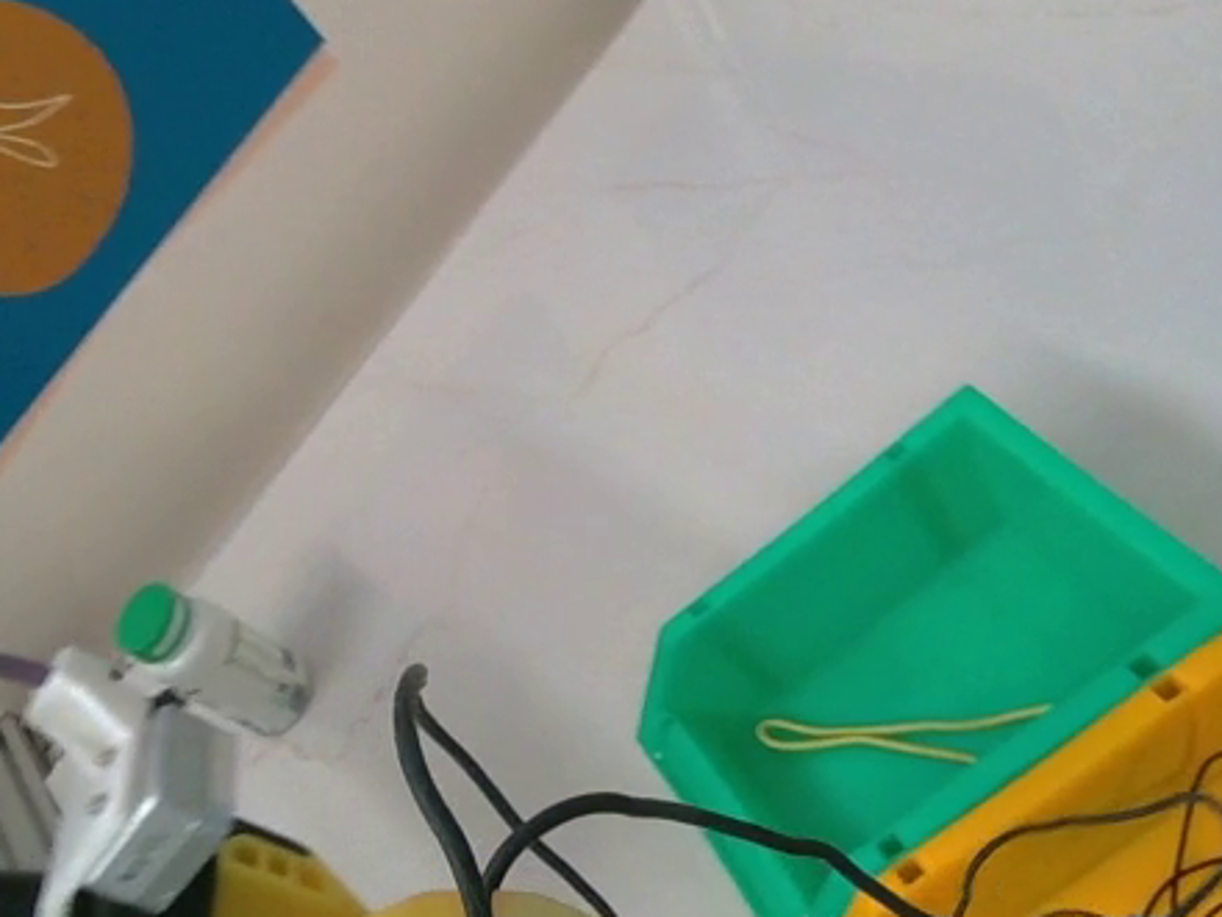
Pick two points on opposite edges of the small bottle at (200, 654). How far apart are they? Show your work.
Real span ≈ 11.1 cm
Endpoints: (120, 620), (306, 700)
Span in the image = sqrt((306 - 120)^2 + (700 - 620)^2) = 202 px
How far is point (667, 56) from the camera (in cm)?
70.1
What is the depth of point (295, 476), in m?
0.713
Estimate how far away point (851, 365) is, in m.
0.512
